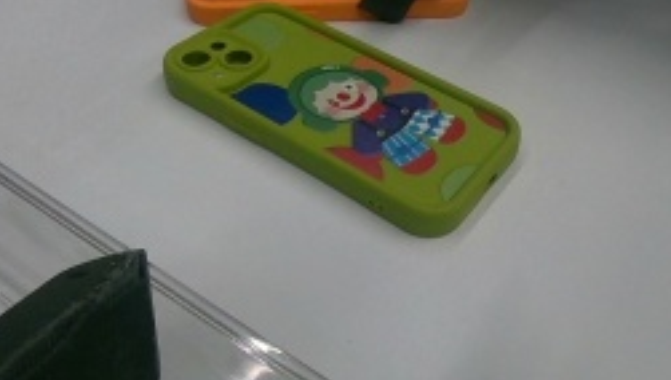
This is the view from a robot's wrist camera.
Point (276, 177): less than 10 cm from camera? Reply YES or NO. NO
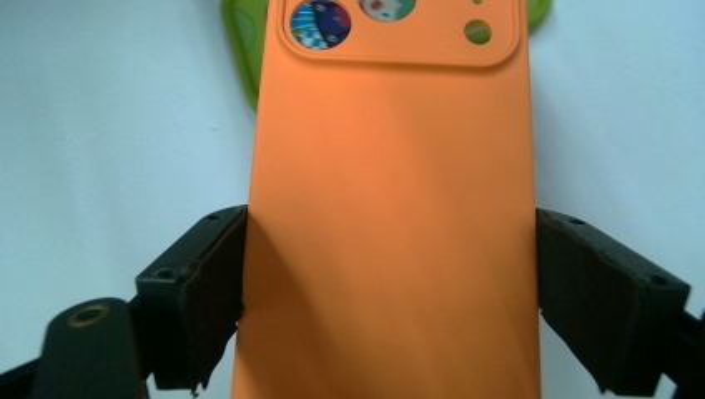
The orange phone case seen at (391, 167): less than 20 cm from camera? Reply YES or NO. YES
